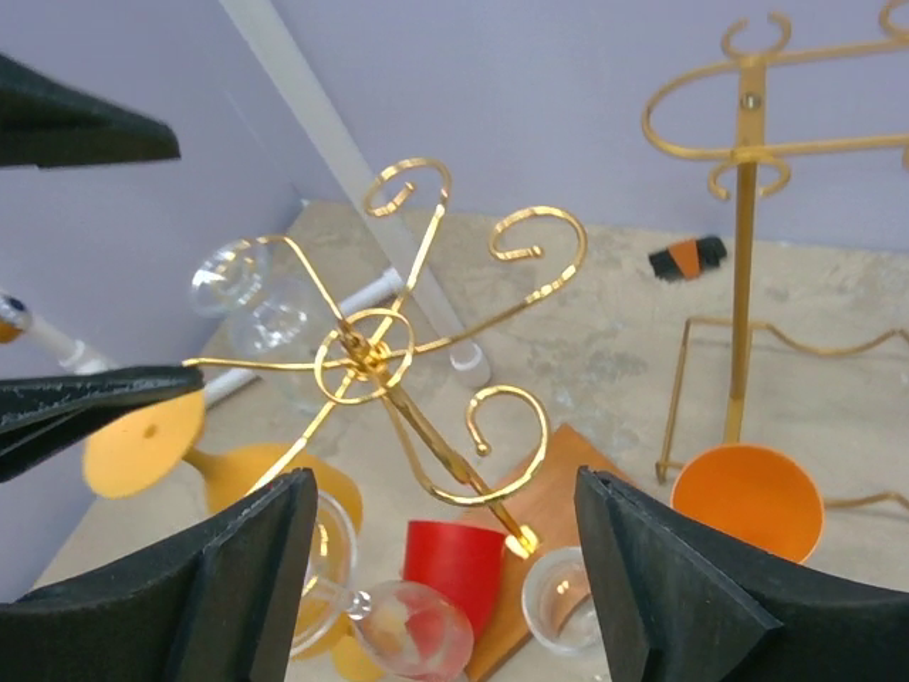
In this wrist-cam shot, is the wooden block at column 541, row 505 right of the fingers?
Yes.
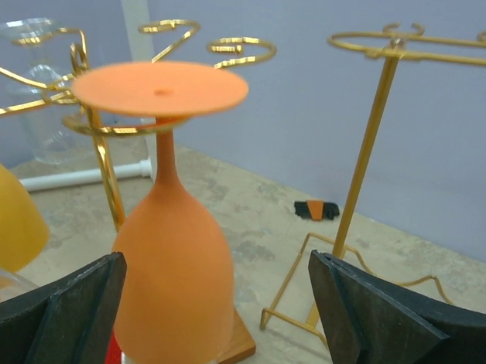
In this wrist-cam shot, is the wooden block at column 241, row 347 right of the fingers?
Yes.
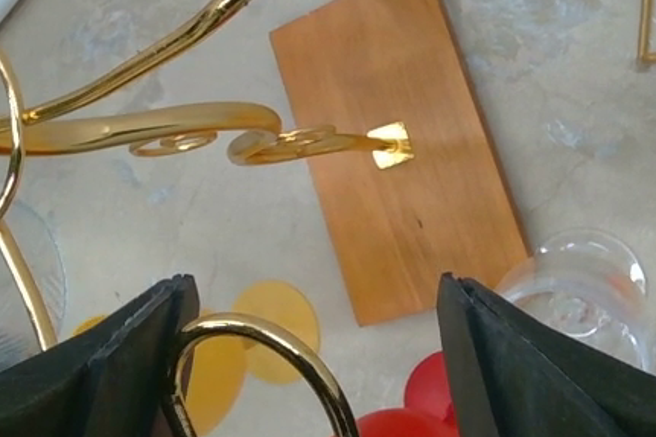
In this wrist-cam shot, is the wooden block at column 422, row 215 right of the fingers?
Yes.
